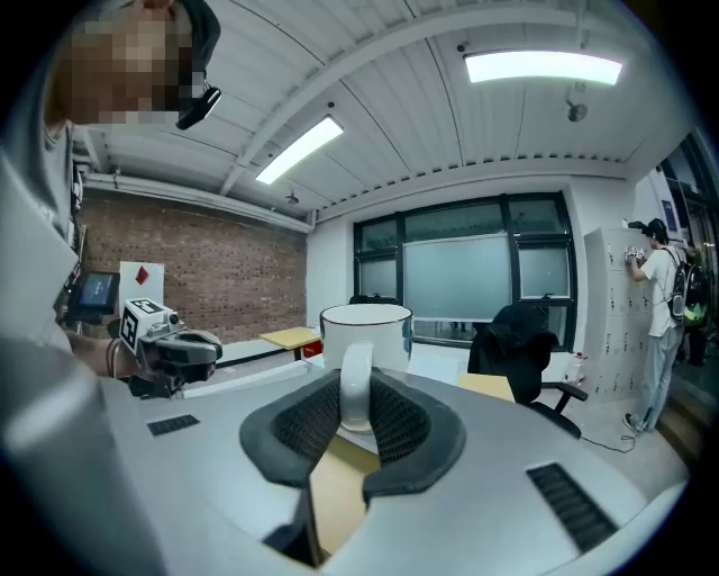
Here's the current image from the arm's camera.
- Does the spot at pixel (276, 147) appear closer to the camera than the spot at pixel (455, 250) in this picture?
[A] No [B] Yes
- [B] Yes
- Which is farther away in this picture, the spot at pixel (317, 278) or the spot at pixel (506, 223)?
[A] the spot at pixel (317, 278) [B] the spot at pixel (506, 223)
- [A] the spot at pixel (317, 278)
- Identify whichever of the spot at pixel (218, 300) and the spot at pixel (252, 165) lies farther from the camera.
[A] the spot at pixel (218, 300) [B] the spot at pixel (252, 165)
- [A] the spot at pixel (218, 300)
